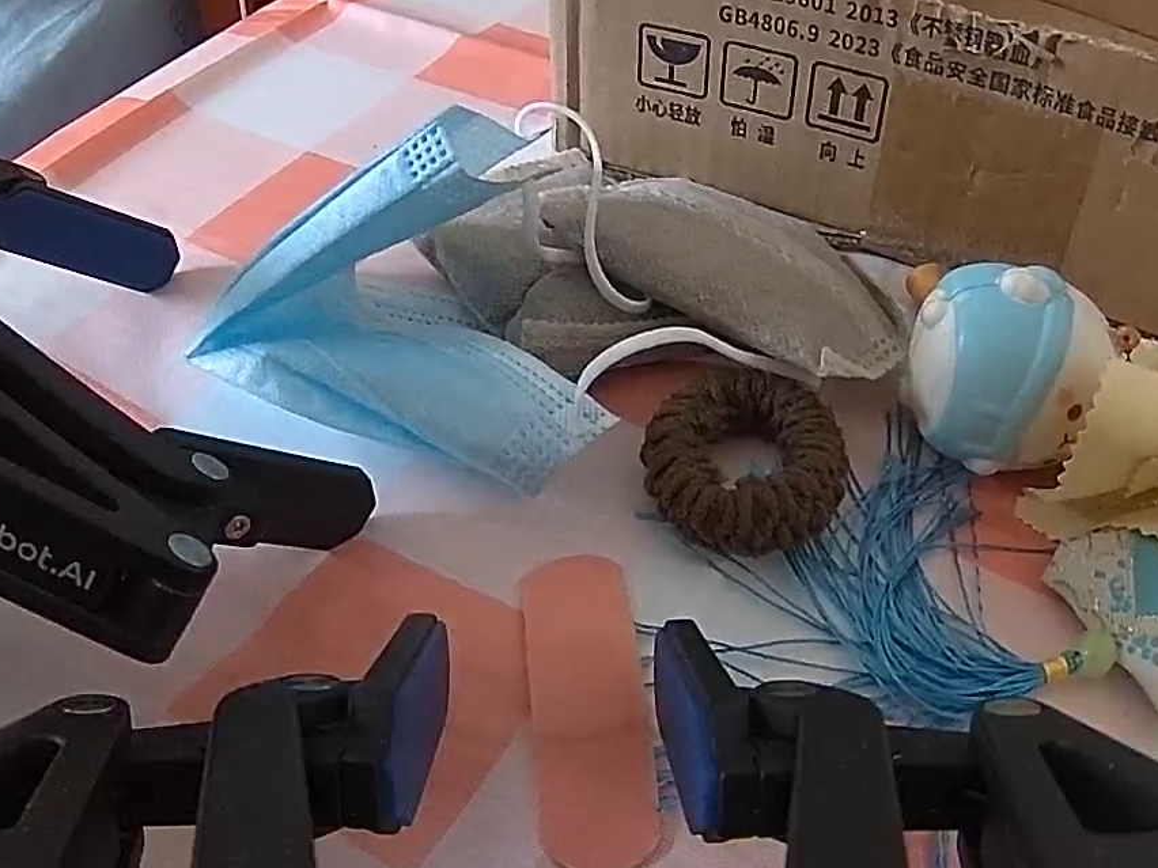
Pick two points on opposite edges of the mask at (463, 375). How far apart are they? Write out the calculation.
Real size: about 7.2 cm
Edges: (318, 203), (548, 475)
Size in pixels = sqrt((548 - 318)^2 + (475 - 203)^2) = 356 px
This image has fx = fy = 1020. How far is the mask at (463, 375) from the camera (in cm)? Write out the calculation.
Distance = focal length * real size / size in pixels = 1020 * 7.2 / 356 = 20.6 cm
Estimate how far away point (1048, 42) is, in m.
0.210
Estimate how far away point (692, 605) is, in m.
0.190
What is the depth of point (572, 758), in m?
0.166
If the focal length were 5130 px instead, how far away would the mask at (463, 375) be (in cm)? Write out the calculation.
Distance = focal length * real size / size in pixels = 5130 * 7.2 / 356 = 103.8 cm
